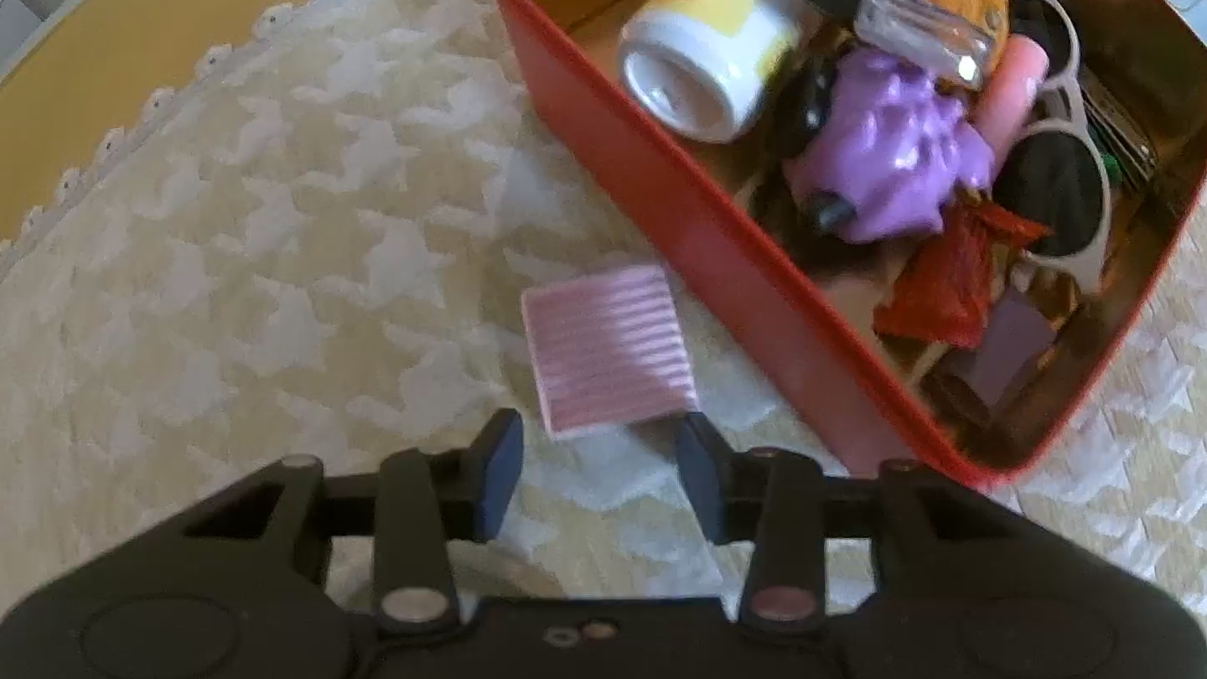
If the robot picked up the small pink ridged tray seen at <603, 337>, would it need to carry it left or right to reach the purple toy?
right
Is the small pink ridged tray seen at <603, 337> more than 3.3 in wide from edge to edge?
no
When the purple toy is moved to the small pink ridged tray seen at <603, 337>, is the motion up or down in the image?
down
